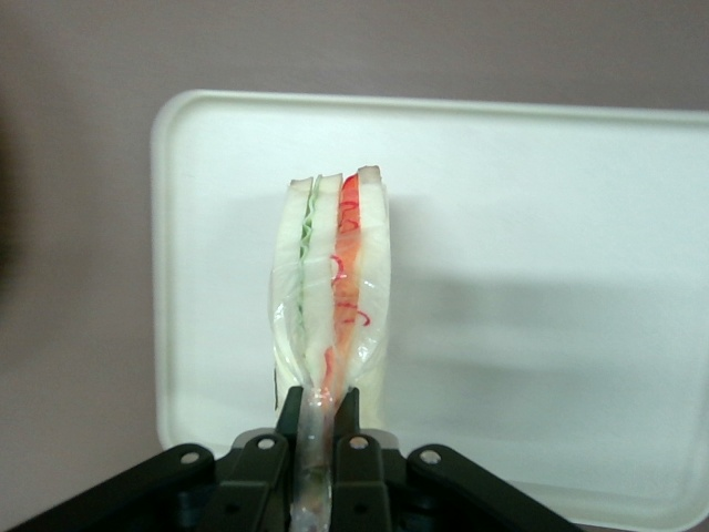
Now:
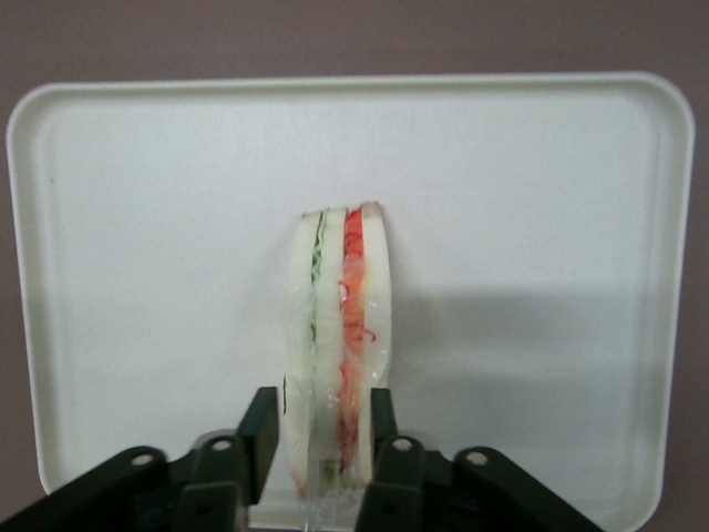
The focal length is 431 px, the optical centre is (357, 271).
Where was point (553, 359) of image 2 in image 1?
[628, 370]
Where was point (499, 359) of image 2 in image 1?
[578, 366]
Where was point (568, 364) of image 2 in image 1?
[642, 375]
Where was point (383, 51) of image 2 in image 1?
[504, 79]
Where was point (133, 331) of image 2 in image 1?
[250, 314]
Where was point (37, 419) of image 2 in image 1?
[160, 381]
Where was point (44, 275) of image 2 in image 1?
[176, 258]
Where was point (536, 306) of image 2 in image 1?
[618, 321]
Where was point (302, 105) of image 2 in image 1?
[424, 124]
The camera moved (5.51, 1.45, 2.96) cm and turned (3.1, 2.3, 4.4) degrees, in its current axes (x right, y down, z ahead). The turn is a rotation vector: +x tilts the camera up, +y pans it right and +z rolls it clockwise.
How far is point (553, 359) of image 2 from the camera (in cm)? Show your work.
Match in image 1: (628, 370)
Lens distortion: small
Without the rotation = (628, 370) rotated by (-3.1, -2.3, -4.4) degrees = (615, 372)
Disparity in x = 615 − 553 = 62 px
Pixels from centre = 615 − 357 = 258 px
Depth = (focal length × move right − pixels from centre × move ahead) ÷ disparity = (431 × 5.51 − 258 × 2.96) ÷ 62 = (2374.81 − 763.68) ÷ 62 = 1611.13 ÷ 62 = 26.0 cm
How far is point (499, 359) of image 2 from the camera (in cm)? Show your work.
Match in image 1: (578, 366)
Lens distortion: small
Without the rotation = (578, 366) rotated by (-3.1, -2.3, -4.4) degrees = (567, 372)
Disparity in x = 567 − 499 = 68 px
Pixels from centre = 567 − 357 = 210 px
Depth = (focal length × move right − pixels from centre × move ahead) ÷ disparity = (431 × 5.51 − 210 × 2.96) ÷ 68 = (2374.81 − 621.6) ÷ 68 = 1753.21 ÷ 68 = 25.8 cm
